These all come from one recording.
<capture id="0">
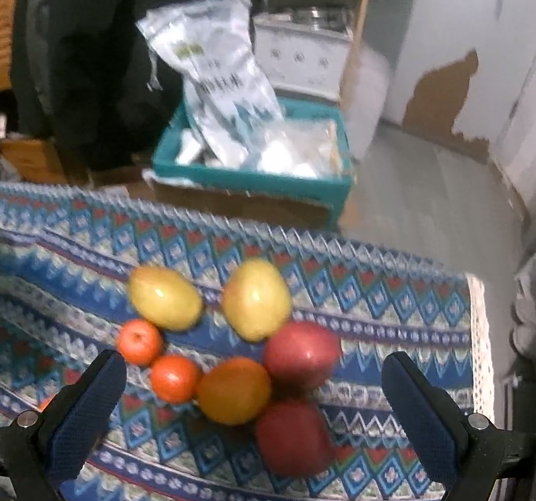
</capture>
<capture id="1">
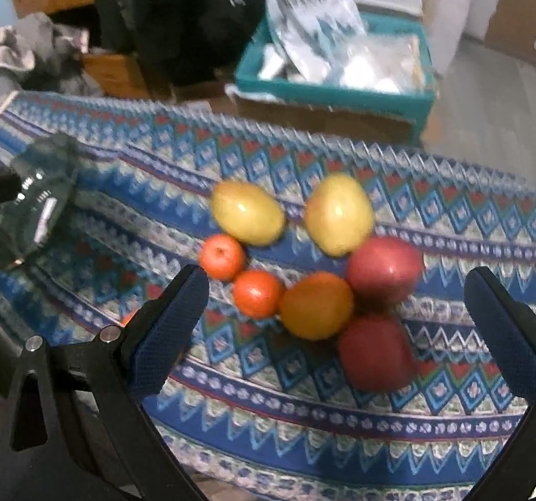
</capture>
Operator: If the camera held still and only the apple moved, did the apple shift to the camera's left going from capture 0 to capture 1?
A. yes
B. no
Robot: B
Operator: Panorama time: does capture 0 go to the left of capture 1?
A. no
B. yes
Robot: A
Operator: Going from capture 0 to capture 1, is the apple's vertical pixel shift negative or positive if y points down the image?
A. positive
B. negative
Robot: B
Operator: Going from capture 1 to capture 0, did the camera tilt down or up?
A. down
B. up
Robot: B
